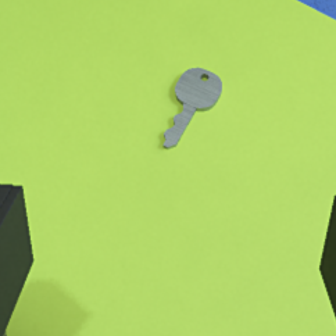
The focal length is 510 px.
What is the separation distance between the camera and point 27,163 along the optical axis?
0.231 m

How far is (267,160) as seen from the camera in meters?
0.226

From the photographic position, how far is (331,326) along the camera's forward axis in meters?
0.196

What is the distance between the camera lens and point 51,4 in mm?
267

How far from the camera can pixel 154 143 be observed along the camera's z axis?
0.232 meters

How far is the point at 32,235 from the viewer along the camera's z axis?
21.8 cm

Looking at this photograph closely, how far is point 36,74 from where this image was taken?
9.84 inches

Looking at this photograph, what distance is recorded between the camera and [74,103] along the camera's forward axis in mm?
243
